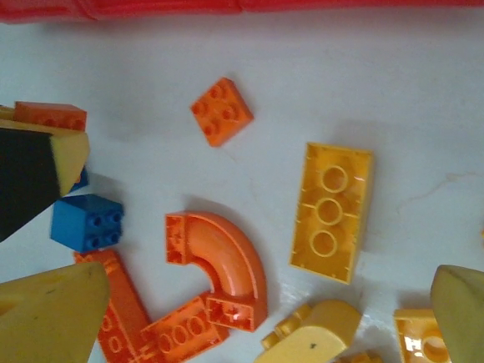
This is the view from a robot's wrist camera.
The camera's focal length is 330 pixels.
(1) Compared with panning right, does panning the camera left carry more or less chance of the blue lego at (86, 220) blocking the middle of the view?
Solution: More
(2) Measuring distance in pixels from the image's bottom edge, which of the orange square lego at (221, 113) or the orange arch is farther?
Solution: The orange square lego
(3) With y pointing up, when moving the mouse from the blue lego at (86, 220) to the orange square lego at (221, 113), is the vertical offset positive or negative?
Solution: Positive
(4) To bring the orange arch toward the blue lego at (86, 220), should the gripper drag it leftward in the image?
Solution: Yes
